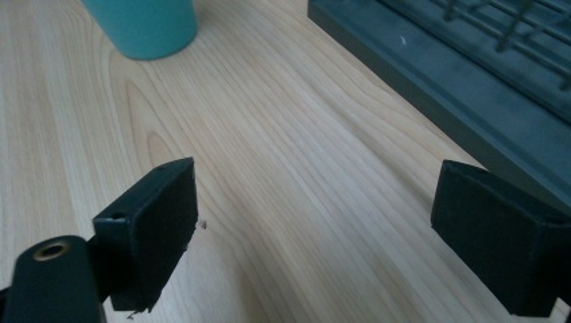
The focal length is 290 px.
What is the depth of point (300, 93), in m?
0.17
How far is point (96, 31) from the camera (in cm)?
21.9
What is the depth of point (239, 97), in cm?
17.6
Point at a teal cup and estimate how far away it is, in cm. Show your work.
Location: (144, 24)
Edge pixels: (103, 30), (195, 30)
Apparent size = 195 - 103 = 92 px
Real size: about 5.7 cm
Distance = focal length * real size / apparent size = 290 * 5.7 / 92 = 18.0 cm
